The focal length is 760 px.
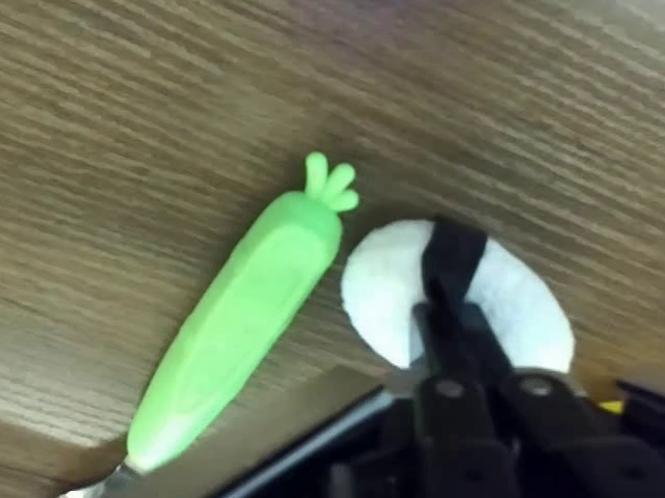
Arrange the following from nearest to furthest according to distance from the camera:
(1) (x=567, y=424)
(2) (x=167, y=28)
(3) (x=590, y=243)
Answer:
(1) (x=567, y=424), (2) (x=167, y=28), (3) (x=590, y=243)

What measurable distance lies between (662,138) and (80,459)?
0.178 metres

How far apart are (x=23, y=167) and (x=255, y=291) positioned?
6.4 cm

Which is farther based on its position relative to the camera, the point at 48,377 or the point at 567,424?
the point at 48,377

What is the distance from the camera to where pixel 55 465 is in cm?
21.7

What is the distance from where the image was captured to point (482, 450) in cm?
10.1

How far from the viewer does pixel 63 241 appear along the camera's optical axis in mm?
192

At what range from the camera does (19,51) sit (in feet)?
0.575

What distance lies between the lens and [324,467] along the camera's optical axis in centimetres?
10.8

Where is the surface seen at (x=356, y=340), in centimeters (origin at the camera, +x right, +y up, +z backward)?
(0.7, -2.5, -20.4)

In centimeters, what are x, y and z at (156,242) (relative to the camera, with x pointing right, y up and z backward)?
(-4.5, 0.2, -19.3)

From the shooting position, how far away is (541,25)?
6.88 inches

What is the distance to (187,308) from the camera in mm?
200

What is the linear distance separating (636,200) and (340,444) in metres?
0.117

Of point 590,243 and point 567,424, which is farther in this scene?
point 590,243

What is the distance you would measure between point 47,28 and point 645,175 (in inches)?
5.73

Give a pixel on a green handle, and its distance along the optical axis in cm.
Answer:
(236, 326), 18.4 cm

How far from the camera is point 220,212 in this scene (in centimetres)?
19.0
